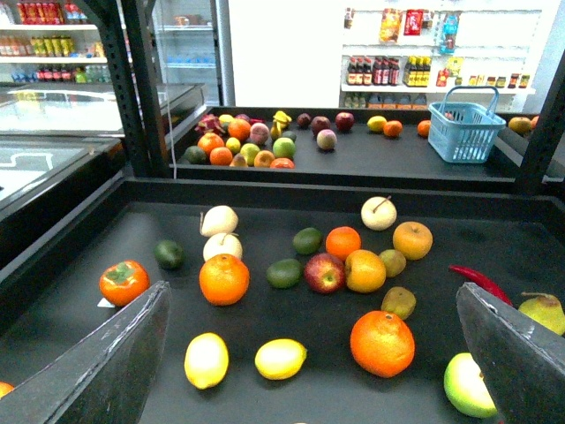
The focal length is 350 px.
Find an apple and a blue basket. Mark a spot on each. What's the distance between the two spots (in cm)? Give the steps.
Apple: pixel (324, 273), depth ≈ 70.2 cm
Blue basket: pixel (465, 132), depth ≈ 122.8 cm
Difference across the image ≈ 69.4 cm
Depth difference = 122.8 - 70.2 = 52.6 cm
Straight-line distance = sqrt(difference across the image^2 + depth difference^2) = sqrt(69.4^2 + 52.6^2) = 87.1 cm
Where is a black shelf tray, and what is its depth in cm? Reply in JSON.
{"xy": [80, 301], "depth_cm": 71.0}
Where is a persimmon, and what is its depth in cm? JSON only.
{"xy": [122, 281], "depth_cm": 67.0}
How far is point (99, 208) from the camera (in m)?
0.931
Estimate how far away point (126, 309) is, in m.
0.083
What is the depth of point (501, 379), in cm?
8.4
